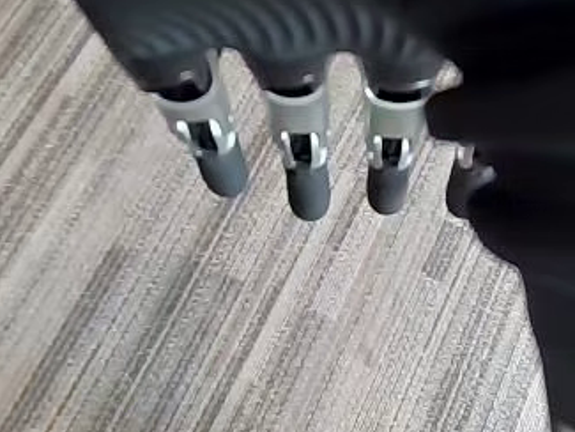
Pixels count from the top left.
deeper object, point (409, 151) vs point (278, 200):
point (278, 200)
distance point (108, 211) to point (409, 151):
48cm
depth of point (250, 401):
54cm
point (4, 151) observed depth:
60cm
